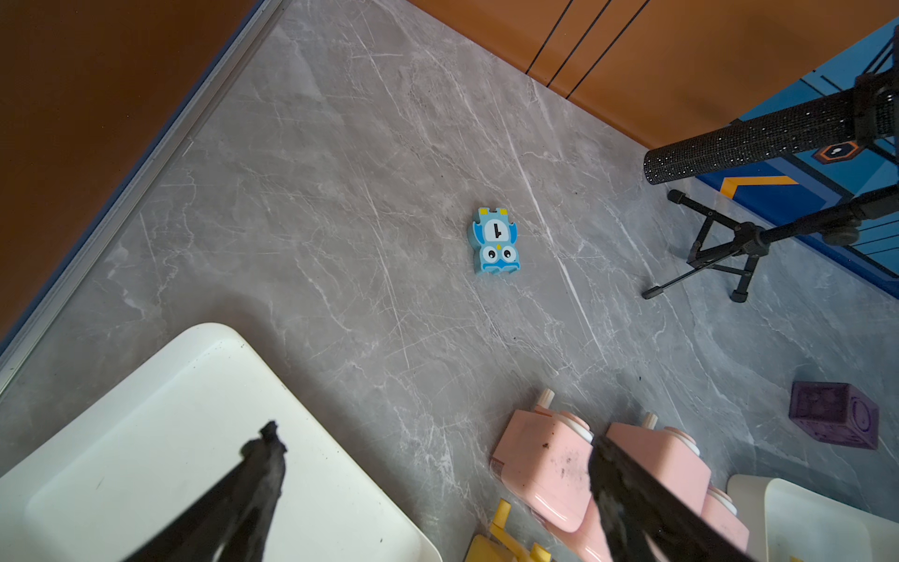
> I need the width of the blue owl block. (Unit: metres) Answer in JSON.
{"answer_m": 0.053}
